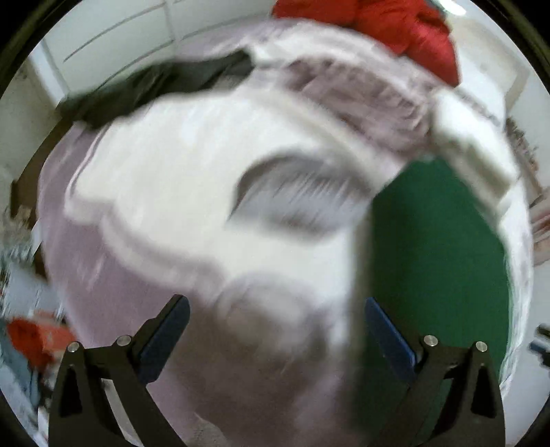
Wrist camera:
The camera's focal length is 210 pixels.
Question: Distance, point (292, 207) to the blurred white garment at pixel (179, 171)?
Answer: 16.6 centimeters

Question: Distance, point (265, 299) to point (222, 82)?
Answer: 40.3 centimeters

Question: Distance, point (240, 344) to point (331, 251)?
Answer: 14.9 centimeters

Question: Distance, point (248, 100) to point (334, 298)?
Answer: 34.7 centimeters

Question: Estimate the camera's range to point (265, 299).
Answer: 22.1 centimeters

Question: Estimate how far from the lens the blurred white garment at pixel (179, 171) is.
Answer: 26.7 centimeters

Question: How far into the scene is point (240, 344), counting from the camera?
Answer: 20.4 centimeters

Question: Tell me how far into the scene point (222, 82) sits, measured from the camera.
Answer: 33.4 centimeters

